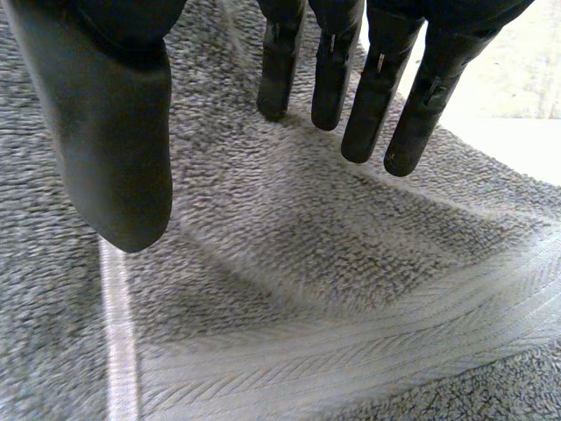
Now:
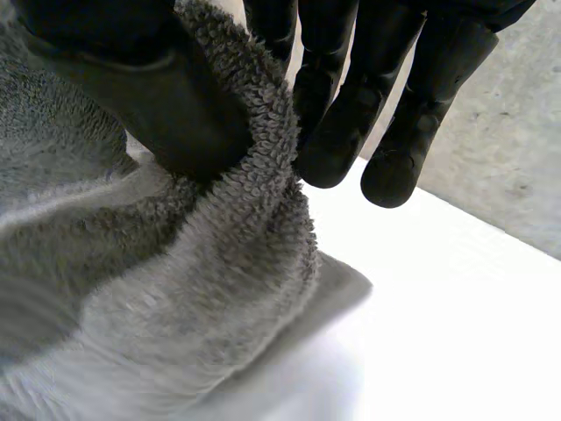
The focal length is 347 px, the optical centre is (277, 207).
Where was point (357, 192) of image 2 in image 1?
[544, 144]
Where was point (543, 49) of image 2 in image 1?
out of view
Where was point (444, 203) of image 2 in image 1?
out of view
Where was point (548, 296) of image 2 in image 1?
out of view
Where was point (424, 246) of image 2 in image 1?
out of view
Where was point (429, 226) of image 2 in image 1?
out of view
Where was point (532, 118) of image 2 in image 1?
out of view
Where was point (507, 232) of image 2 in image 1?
out of view
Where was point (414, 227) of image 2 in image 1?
out of view
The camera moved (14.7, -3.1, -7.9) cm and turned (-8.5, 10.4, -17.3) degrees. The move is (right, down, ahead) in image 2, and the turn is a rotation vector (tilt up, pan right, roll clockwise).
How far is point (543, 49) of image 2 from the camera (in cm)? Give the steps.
In image 1: out of view, so can't triangulate
Estimated depth ≈ 48.2 cm
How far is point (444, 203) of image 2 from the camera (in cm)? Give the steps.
In image 1: out of view, so can't triangulate
Estimated depth ≈ 60.1 cm
